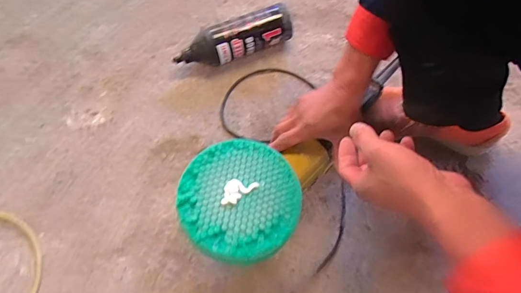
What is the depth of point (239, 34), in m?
0.721
